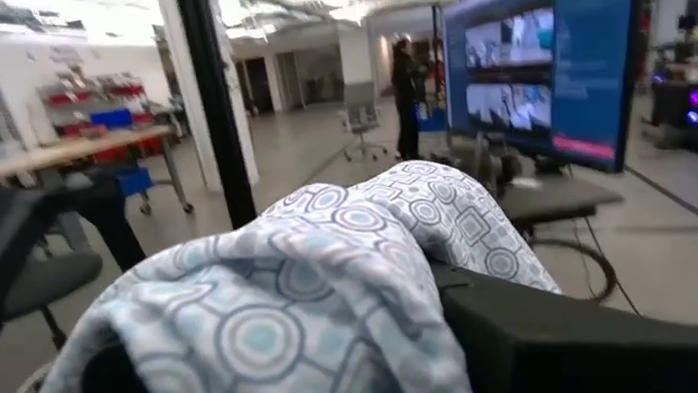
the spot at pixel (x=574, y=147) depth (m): 0.80
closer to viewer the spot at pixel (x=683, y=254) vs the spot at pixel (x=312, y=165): spot at pixel (x=683, y=254)
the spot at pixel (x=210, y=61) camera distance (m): 0.50
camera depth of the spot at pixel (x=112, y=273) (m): 2.83
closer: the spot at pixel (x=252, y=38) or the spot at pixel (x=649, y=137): spot at pixel (x=649, y=137)
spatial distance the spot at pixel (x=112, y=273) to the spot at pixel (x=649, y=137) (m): 6.16
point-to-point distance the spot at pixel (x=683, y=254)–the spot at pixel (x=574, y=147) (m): 2.35
